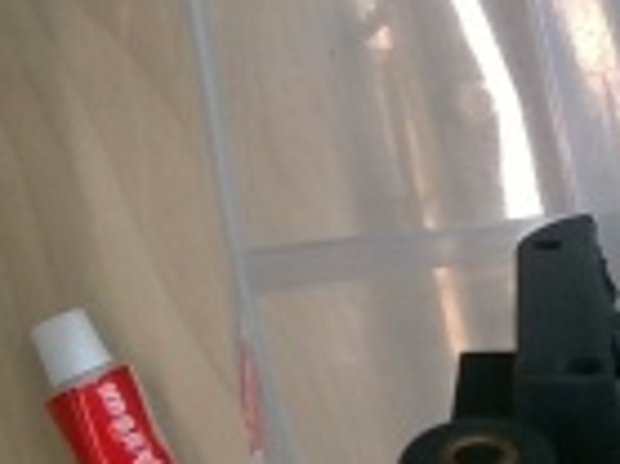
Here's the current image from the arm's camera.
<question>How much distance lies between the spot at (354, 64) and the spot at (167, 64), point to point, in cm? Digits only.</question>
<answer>5.8</answer>
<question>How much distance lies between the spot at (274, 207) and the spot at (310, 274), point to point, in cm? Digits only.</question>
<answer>2.3</answer>
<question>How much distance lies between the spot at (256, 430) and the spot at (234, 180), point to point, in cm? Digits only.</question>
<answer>7.2</answer>
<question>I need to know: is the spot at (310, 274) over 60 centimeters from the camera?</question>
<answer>No</answer>
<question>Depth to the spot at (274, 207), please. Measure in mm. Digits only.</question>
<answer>299</answer>
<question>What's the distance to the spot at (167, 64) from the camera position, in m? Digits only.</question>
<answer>0.302</answer>
